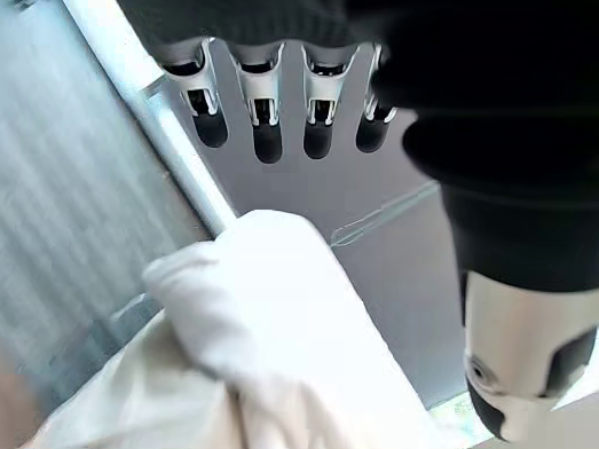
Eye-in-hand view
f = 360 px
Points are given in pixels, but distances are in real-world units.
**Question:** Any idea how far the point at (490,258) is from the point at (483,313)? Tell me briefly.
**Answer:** I get 2.0 centimeters.

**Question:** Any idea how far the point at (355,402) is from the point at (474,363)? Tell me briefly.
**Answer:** I get 11.3 centimeters.

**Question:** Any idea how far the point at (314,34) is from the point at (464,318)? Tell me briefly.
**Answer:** I get 7.9 centimeters.

